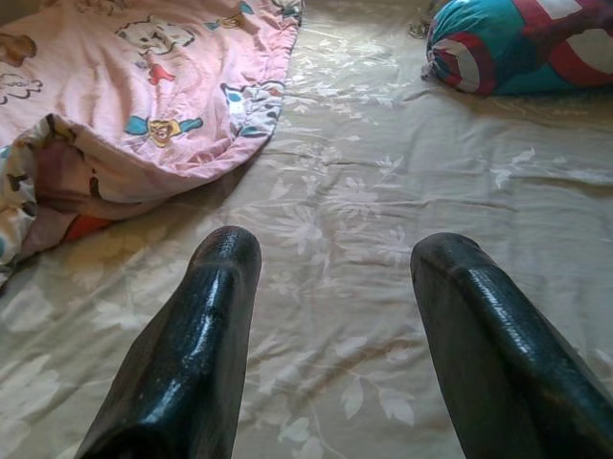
- depth to the spot at (118,162) (cm): 44.4
- Euclidean the spot at (256,214)–the spot at (453,162) (cm): 34.8
- camera depth of the spot at (57,410) (cm): 33.7
- range the spot at (57,410) to the spot at (118,162) (cm): 26.1
- shallower of the spot at (246,257) and the spot at (256,214): spot at (246,257)
- depth at the spot at (453,162) (cm): 64.1
- est. distance the spot at (505,174) to the spot at (246,257) (cm): 63.8
